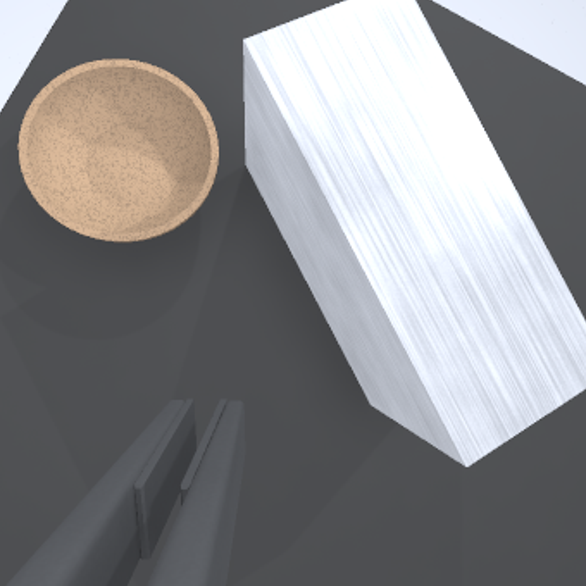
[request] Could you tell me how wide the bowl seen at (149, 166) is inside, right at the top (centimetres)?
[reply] 10.0
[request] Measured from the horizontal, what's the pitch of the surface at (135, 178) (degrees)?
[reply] 0
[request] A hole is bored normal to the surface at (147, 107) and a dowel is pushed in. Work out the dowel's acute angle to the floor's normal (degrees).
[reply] 36
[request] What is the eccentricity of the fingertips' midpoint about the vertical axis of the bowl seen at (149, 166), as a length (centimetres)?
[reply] 14.4
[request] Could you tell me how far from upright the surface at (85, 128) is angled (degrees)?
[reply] 56
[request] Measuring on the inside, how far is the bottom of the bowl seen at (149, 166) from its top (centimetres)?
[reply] 2.6
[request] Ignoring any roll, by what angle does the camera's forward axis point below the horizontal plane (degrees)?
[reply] 83
